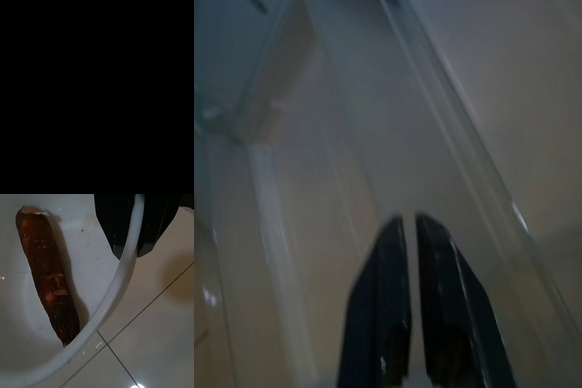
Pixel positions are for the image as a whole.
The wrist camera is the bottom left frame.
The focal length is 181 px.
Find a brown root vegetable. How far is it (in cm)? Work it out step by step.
Position in the image: (50, 287)
Opposite edges: (33, 279), (63, 270)
Apparent size = sqrt((63 - 33)^2 + (279 - 270)^2) = 31 px
Physical size: about 2.3 cm
Depth = focal length * physical size / apparent size = 181 * 2.3 / 31 = 13.4 cm
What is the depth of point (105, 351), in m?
0.64
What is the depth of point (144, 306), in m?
0.65
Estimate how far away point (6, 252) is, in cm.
17.4
